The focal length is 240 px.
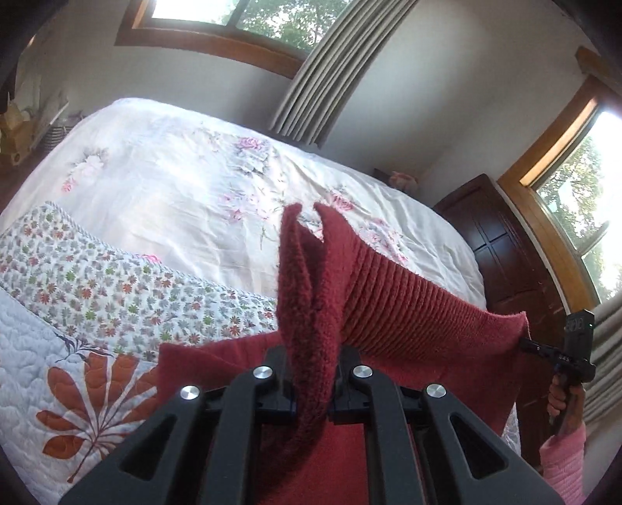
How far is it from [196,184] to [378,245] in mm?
614

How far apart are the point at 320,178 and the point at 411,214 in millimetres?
458

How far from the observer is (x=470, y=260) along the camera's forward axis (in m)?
0.961

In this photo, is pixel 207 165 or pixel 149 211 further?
pixel 207 165

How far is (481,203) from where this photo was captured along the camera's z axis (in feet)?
3.854

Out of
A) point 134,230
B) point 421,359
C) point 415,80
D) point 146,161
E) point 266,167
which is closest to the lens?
point 421,359

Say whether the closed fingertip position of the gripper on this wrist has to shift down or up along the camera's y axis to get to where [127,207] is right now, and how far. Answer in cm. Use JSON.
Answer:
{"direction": "up", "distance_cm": 17.7}

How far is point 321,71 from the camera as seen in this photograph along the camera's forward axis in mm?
1027

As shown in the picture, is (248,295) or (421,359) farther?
(248,295)

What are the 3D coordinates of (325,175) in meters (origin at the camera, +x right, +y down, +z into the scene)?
(0.059, -0.361, 0.911)

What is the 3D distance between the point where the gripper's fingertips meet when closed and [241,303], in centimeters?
21.5

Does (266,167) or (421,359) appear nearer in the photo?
(421,359)

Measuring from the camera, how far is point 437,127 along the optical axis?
1427mm

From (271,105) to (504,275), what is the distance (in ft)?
5.600

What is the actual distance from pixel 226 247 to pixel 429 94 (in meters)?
1.688

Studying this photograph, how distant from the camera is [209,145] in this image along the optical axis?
71.2cm

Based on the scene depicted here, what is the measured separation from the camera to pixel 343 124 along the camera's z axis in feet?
4.567

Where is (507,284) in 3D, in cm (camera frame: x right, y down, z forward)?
(100.3, 10.0, 91.3)

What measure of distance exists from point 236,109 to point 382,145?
1.060 m

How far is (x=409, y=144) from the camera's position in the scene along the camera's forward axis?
1.556m

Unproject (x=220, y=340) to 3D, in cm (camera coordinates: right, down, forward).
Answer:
(-10.5, 8.7, 25.3)

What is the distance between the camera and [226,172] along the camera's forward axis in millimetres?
685

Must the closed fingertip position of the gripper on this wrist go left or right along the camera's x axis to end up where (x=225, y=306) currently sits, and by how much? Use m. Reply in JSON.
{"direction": "left", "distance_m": 0.114}

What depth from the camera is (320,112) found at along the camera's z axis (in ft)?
4.149

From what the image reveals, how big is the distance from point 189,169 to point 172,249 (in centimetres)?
30.3

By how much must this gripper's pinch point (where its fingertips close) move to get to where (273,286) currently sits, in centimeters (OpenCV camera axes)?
(-8.3, 1.4, 40.1)

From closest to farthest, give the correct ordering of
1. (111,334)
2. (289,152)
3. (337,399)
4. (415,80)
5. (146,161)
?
(337,399)
(111,334)
(146,161)
(289,152)
(415,80)
